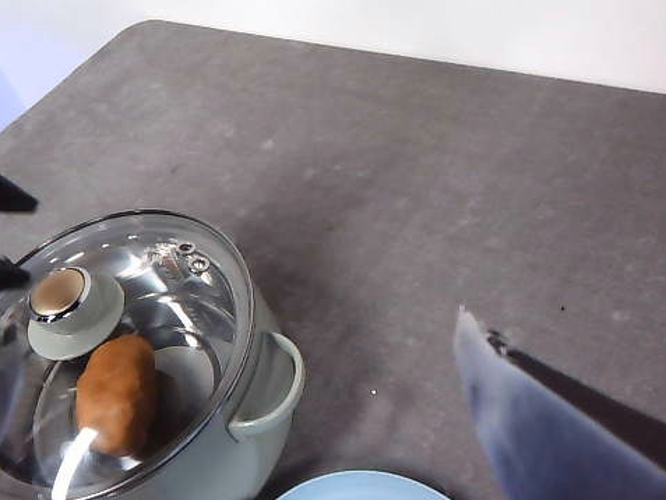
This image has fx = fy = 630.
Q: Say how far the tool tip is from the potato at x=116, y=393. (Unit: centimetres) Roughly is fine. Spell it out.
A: Thirty-five centimetres
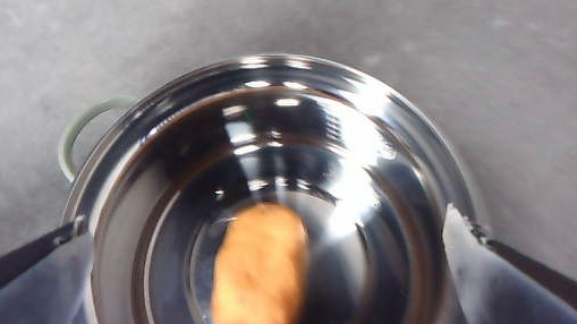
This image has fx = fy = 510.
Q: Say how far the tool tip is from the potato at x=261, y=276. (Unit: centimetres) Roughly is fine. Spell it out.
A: Eighteen centimetres
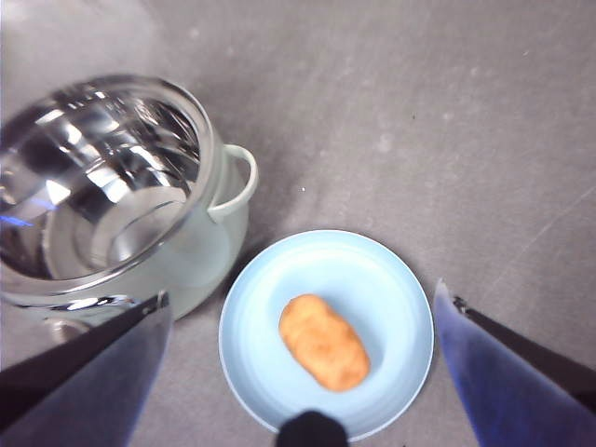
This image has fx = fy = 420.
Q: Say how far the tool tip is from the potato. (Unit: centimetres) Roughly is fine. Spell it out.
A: Twenty-three centimetres
